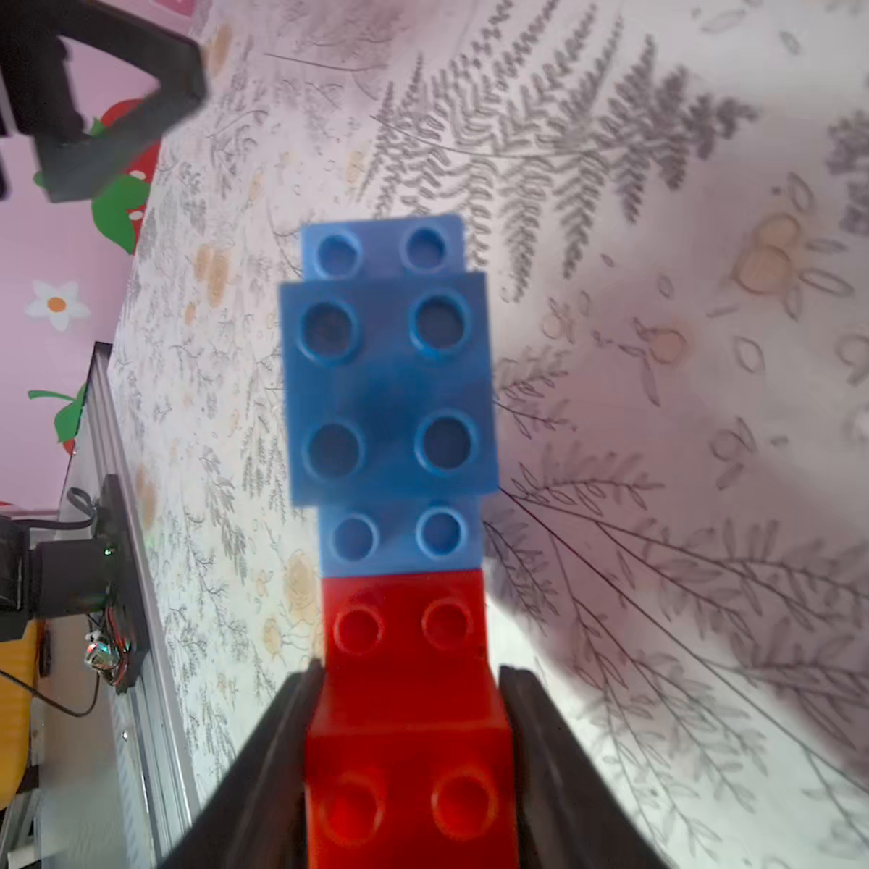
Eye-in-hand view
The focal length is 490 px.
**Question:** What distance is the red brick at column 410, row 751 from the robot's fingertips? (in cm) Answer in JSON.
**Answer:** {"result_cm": 2.5}

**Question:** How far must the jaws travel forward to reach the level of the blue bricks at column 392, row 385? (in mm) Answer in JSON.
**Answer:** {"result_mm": 14}

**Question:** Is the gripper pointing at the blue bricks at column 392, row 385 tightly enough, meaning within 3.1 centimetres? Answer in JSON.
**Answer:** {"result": false}

